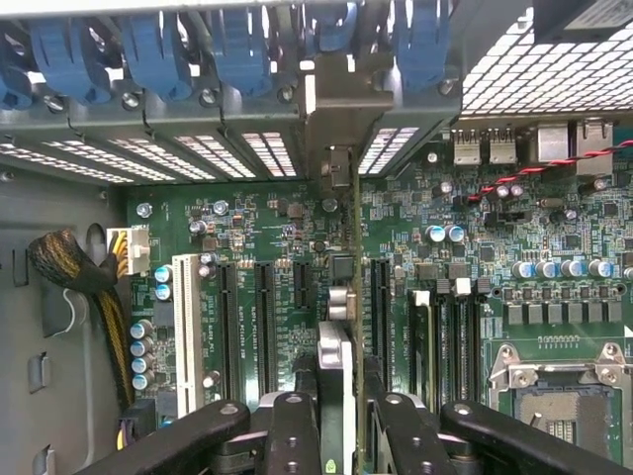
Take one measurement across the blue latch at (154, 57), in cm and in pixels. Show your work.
Physical size: about 1.2 cm
Opposite edges: (127, 64), (180, 51)
Size in the image = sqrt((180 - 127)^2 + (64 - 51)^2) = 55 px
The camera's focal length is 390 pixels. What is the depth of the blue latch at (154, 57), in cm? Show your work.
Distance = focal length * physical size / size in the image = 390 * 1.2 / 55 = 8.5 cm
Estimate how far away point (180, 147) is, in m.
0.130
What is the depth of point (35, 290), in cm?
15.4
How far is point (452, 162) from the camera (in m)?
0.206
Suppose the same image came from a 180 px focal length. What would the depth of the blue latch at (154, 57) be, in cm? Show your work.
Distance = focal length * physical size / size in the image = 180 * 1.2 / 55 = 3.9 cm
